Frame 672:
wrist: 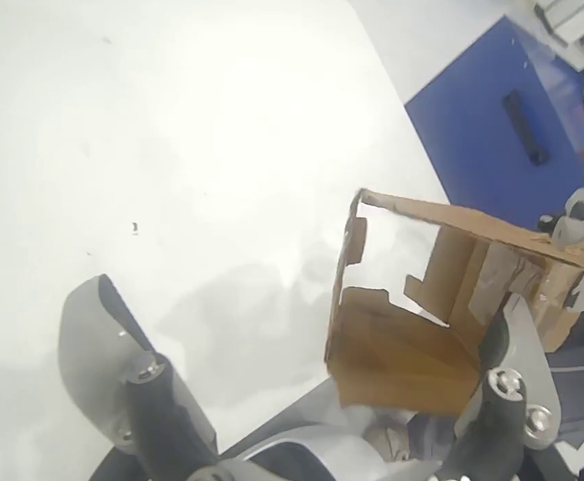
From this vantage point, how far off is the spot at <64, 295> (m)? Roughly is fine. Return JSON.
{"estimate_m": 0.26}
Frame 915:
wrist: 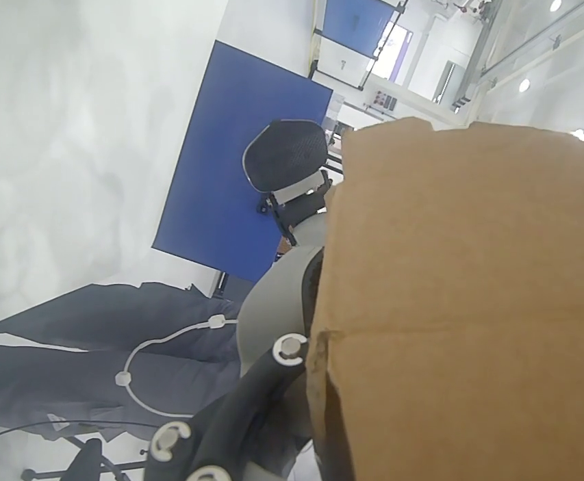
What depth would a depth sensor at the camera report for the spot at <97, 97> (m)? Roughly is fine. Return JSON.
{"estimate_m": 0.32}
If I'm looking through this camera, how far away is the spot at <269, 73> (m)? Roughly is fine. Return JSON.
{"estimate_m": 0.65}
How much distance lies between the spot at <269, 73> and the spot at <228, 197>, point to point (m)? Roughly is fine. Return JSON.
{"estimate_m": 0.24}
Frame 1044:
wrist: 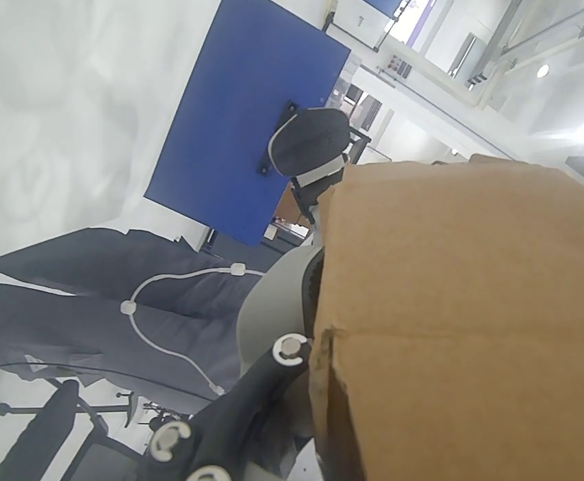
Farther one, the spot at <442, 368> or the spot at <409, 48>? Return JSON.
{"estimate": "spot at <409, 48>"}
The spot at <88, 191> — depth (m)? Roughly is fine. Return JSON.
{"estimate_m": 0.39}
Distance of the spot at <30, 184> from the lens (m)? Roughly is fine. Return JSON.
{"estimate_m": 0.29}
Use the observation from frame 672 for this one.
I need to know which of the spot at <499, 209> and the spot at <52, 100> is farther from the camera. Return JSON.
{"estimate": "spot at <499, 209>"}
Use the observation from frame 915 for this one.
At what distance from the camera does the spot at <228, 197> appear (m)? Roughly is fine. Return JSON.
{"estimate_m": 0.65}
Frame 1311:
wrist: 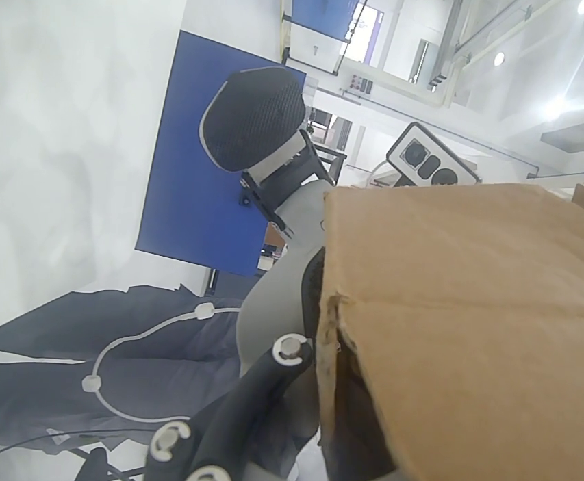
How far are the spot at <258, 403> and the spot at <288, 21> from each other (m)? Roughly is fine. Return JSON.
{"estimate_m": 6.01}
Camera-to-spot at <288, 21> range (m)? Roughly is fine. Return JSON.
{"estimate_m": 5.13}
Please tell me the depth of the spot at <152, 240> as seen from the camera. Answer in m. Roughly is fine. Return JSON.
{"estimate_m": 0.64}
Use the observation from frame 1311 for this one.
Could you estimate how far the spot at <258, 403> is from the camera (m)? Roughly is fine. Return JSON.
{"estimate_m": 0.08}
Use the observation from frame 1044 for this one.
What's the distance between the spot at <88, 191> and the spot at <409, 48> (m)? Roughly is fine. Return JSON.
{"estimate_m": 6.65}
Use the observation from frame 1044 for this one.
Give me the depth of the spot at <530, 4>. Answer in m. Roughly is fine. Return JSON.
{"estimate_m": 4.96}
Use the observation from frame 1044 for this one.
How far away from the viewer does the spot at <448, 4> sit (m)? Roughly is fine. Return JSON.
{"estimate_m": 5.78}
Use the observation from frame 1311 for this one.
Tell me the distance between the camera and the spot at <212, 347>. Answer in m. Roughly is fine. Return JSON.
{"estimate_m": 0.84}
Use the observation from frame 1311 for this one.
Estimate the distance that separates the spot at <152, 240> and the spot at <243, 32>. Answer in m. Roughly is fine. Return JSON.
{"estimate_m": 3.65}
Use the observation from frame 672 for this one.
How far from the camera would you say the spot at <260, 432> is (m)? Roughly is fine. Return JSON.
{"estimate_m": 0.30}
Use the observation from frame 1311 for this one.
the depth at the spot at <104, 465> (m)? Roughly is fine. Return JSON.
{"estimate_m": 1.27}
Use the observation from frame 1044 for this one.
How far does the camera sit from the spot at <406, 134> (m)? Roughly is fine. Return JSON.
{"estimate_m": 6.64}
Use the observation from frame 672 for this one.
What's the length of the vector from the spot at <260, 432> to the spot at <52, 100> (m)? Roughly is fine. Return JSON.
{"estimate_m": 0.36}
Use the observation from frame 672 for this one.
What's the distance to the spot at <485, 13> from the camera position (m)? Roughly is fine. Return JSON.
{"estimate_m": 3.68}
